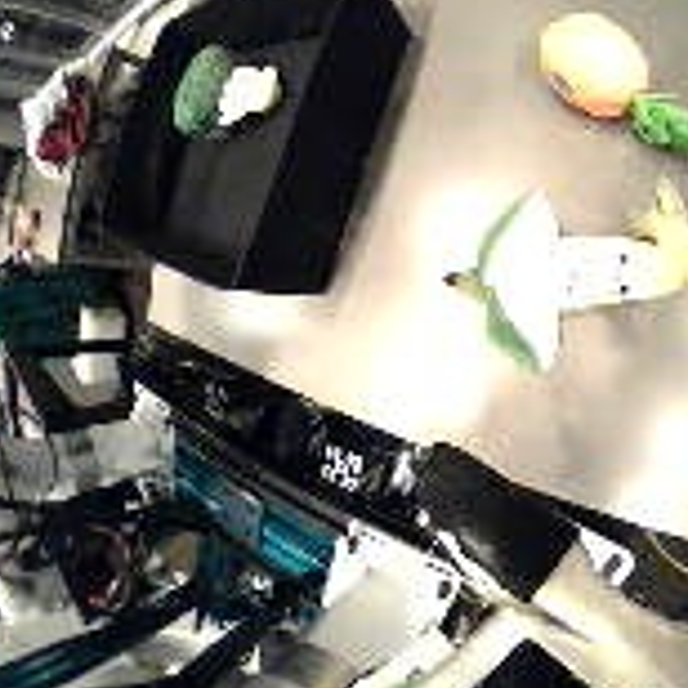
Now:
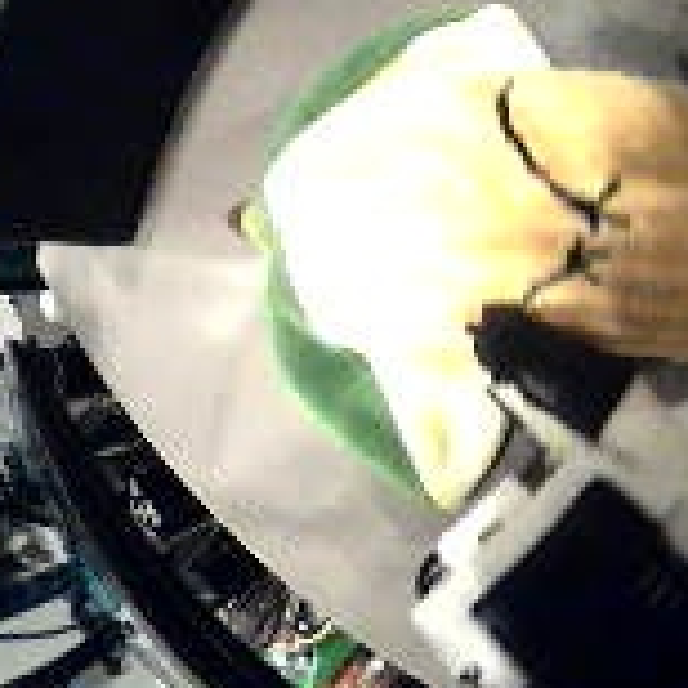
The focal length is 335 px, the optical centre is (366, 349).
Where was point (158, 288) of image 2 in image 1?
[369, 322]
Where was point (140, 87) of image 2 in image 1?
[339, 202]
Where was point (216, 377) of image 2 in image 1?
[417, 356]
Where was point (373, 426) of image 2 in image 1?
[521, 344]
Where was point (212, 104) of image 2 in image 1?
[385, 215]
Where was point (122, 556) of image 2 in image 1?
[333, 499]
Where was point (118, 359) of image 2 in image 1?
[313, 368]
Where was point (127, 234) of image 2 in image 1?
[320, 286]
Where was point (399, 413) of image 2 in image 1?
[530, 337]
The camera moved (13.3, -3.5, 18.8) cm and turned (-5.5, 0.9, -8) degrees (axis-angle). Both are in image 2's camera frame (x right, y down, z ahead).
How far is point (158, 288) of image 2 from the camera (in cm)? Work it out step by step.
Same point in image 1: (369, 322)
Lens distortion: too large to triangulate
Estimated depth ≈ 19.9 cm
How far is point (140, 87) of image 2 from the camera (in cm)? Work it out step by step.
Same point in image 1: (339, 202)
Lens distortion: too large to triangulate
Estimated depth ≈ 15.0 cm
